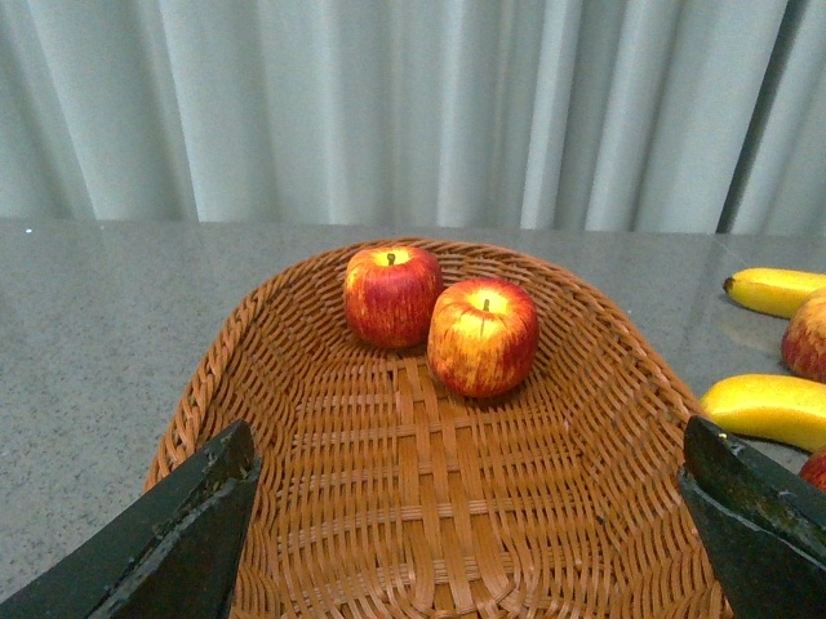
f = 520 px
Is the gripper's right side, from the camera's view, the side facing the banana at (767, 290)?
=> Yes
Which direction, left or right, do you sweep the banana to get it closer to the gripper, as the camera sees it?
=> Left
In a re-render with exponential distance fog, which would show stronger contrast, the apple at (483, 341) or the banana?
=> The apple
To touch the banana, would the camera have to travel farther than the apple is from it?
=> Yes
